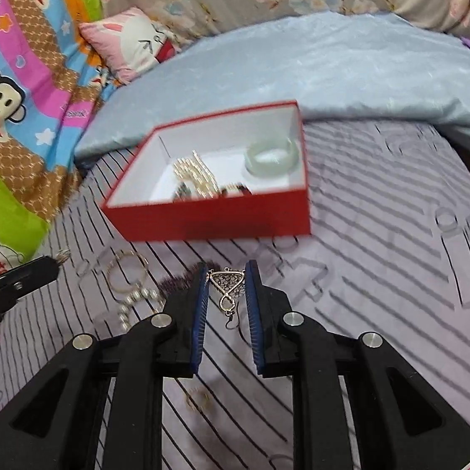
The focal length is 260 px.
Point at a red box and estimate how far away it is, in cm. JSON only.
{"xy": [141, 208], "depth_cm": 26.2}
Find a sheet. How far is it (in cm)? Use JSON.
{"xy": [406, 257], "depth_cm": 19.4}
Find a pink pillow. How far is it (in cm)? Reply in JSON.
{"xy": [132, 44], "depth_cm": 84.1}
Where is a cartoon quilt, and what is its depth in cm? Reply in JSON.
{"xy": [29, 66], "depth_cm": 51.7}
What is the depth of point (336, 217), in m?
0.25
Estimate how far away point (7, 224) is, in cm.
37.7
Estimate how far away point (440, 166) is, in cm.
24.5
